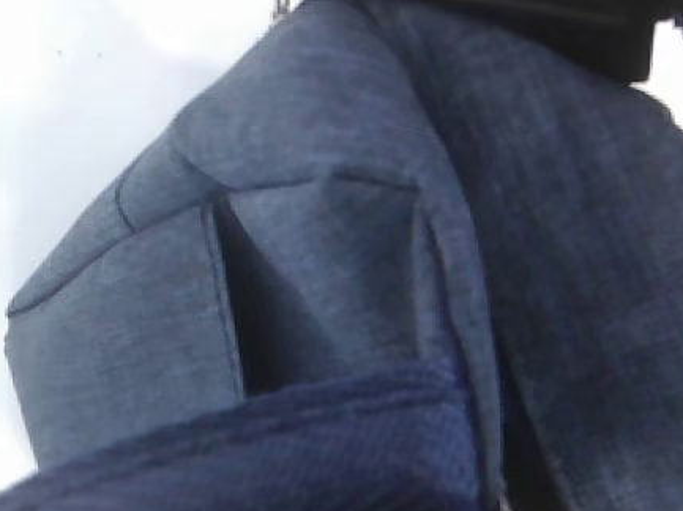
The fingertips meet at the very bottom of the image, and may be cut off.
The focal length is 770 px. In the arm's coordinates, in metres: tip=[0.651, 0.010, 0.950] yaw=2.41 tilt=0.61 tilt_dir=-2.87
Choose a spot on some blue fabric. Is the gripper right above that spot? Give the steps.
Blue fabric: at (373, 451)
Spot straight below the gripper: (291, 438)
Offset right in the picture: about -0.022 m, after correcting for the viewing angle (in raw pixels, the point is right of the landing spot)
Offset up in the picture: about 0.011 m
Picture right, in the arm's axes = (cos(yaw), sin(yaw)) = (cos(2.41), sin(2.41)) = (-0.744, 0.668)
Picture up, in the arm's axes = (-sin(yaw), cos(yaw)) = (-0.668, -0.744)
Move = offset right * picture right + offset up * picture up = -0.022 * (-0.744, 0.668) + 0.011 * (-0.668, -0.744) = (0.009, -0.023) m
New position = tip + move = (0.651, 0.010) + (0.009, -0.023) = (0.660, -0.013) m
Distance to move = sqrt(0.009^2 + (-0.023)^2) = 0.025 m
Lined up (within 0.02 m)? 0.025 >= 0.02, so no
